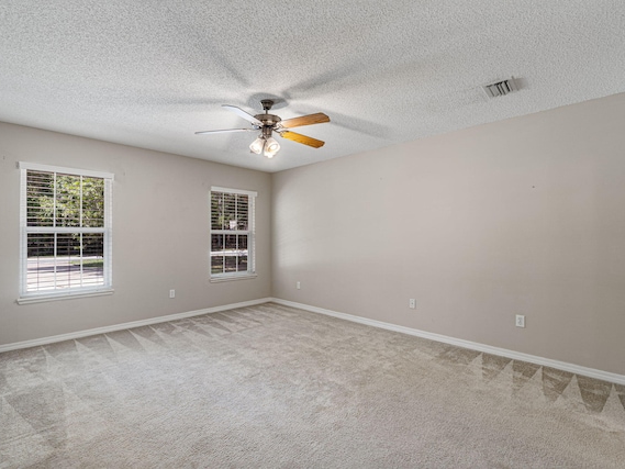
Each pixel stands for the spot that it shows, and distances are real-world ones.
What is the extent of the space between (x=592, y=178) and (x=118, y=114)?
4630 millimetres

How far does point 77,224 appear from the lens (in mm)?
4101

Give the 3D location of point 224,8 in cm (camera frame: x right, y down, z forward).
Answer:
(-49, -125, 182)

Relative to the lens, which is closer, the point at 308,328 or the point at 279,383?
the point at 279,383

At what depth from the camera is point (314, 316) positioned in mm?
5270

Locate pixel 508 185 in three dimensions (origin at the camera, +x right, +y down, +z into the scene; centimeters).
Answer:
(208, -53, 365)

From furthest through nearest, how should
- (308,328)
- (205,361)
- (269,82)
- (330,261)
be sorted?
1. (330,261)
2. (308,328)
3. (205,361)
4. (269,82)

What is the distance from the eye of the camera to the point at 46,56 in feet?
7.42

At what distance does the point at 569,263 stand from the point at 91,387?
445cm

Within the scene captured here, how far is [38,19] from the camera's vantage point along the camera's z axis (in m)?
1.87

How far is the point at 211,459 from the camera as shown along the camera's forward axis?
6.21 feet

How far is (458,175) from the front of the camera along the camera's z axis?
4034 millimetres

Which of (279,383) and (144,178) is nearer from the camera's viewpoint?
(279,383)

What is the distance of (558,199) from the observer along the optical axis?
10.9 feet

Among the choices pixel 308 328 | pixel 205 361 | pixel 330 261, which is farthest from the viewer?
pixel 330 261

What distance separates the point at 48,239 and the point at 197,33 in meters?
3.35

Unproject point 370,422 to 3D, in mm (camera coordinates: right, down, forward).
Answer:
(398, 1297, 2320)

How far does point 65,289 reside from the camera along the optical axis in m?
4.03

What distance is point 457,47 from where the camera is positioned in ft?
7.41

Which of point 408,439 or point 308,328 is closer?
point 408,439

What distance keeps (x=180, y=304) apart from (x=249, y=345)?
181cm

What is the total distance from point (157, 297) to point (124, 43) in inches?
142

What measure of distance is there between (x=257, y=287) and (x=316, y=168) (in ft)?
7.96
